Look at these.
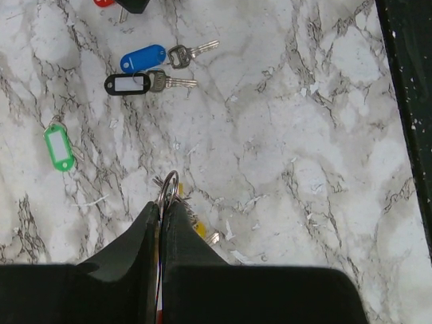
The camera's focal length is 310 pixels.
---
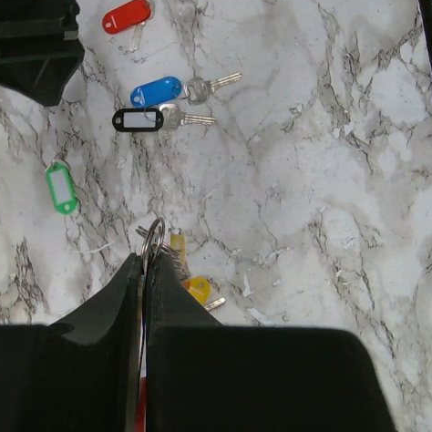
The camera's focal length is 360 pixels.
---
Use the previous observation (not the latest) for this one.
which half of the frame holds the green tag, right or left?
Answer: left
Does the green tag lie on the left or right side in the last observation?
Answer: left
